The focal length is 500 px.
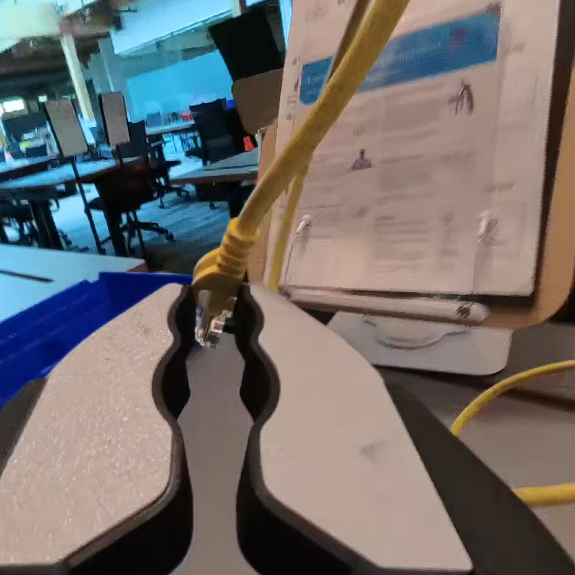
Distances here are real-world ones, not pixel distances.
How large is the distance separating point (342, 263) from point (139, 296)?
14.36 inches

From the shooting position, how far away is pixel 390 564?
6.4 centimetres

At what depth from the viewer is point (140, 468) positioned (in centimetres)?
7.2

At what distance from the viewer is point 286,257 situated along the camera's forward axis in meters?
0.596

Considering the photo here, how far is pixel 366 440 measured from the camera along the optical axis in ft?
0.272

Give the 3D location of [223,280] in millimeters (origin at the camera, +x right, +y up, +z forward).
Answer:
(-18, 2, 128)

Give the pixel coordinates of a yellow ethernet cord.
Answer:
[387, 2]

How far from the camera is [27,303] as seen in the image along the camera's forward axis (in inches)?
37.96

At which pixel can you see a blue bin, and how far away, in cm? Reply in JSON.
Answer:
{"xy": [38, 344], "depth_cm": 69.4}

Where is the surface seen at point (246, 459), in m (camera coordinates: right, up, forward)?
(-0.007, -0.027, 0.077)

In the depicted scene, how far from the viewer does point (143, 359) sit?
0.096m

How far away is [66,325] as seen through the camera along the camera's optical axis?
2.418 ft

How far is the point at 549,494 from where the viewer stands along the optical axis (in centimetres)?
38.7
